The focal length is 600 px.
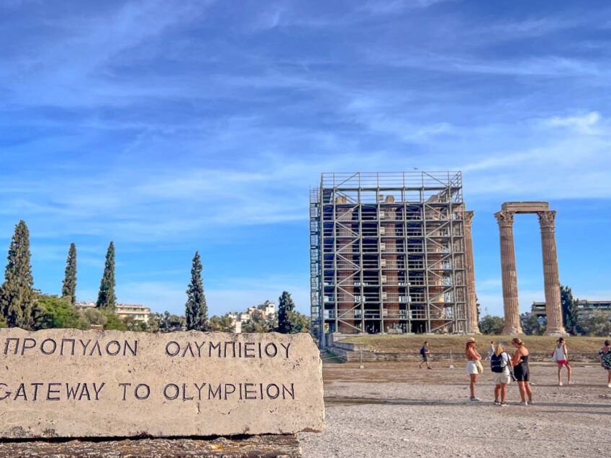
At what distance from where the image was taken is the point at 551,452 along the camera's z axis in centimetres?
843

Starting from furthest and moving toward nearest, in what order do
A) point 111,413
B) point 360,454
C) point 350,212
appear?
point 350,212
point 360,454
point 111,413

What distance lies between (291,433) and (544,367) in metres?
27.9

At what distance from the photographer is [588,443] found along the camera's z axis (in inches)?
357

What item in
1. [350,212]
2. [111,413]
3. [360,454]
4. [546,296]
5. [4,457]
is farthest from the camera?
[350,212]

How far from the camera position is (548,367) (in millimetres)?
29042

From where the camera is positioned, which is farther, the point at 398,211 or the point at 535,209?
the point at 398,211

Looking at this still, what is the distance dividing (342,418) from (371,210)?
6065 centimetres

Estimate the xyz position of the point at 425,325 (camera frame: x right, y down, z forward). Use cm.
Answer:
(1335, 1074, 6671)

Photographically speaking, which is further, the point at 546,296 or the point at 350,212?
the point at 350,212

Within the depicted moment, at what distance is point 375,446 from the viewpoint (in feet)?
29.0

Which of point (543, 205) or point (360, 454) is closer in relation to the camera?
point (360, 454)

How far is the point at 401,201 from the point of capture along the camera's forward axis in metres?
71.0

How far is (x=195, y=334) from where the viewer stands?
461cm

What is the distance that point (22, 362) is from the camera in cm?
427

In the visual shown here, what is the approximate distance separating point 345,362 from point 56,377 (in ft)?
105

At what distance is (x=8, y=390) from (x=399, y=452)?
19.2 feet

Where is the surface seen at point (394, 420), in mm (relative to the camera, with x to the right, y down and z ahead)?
(1673, 3637, 11311)

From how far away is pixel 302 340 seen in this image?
4721 mm

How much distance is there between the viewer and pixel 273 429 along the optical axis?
425 cm

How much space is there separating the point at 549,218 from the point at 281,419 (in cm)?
5772

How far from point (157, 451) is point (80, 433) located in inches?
28.7

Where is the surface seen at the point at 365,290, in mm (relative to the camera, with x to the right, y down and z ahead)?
(6857, 7047, 68825)
